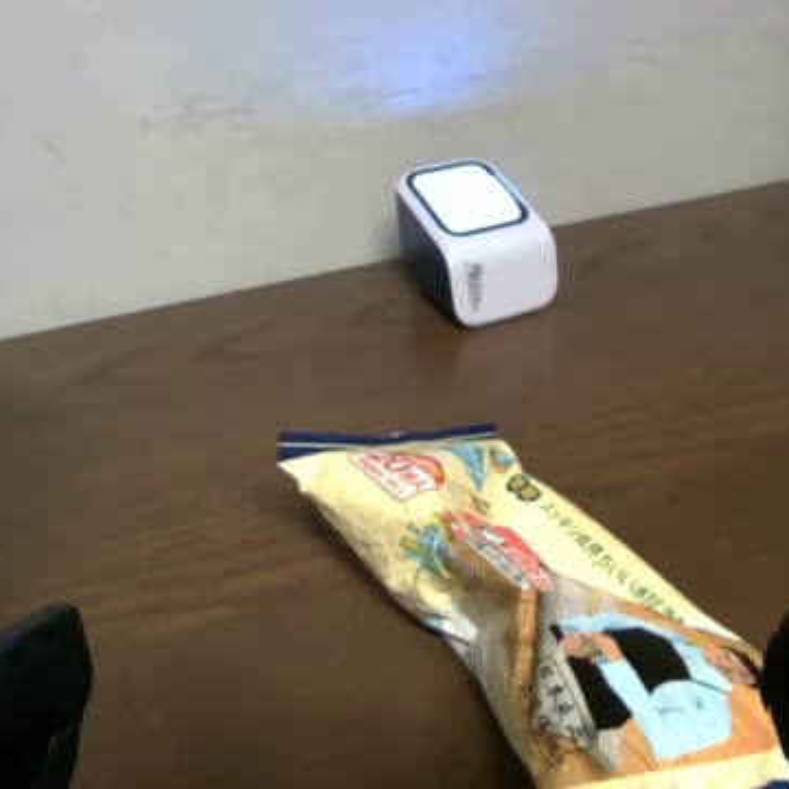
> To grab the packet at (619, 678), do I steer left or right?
I'd say right.
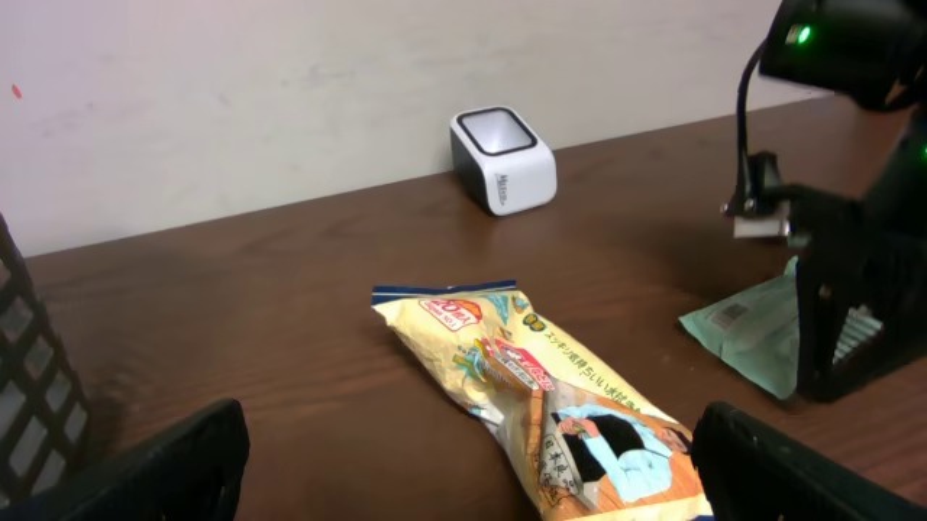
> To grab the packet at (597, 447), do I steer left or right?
I'd say right.
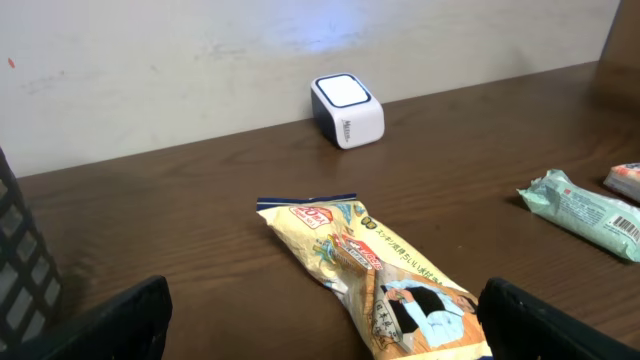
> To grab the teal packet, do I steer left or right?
I'd say right.
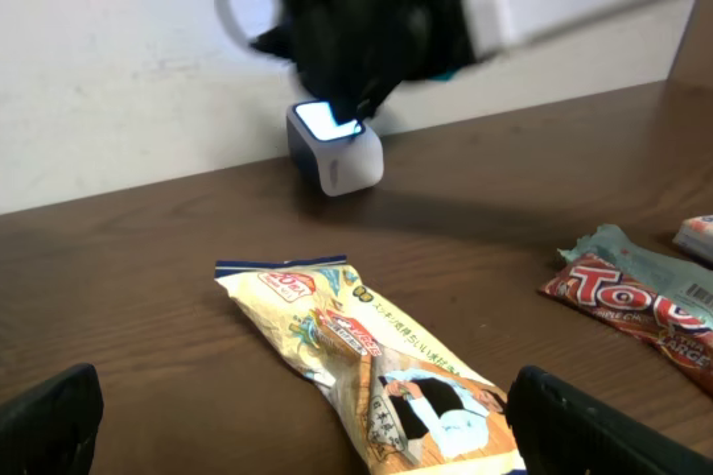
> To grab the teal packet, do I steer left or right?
I'd say right.
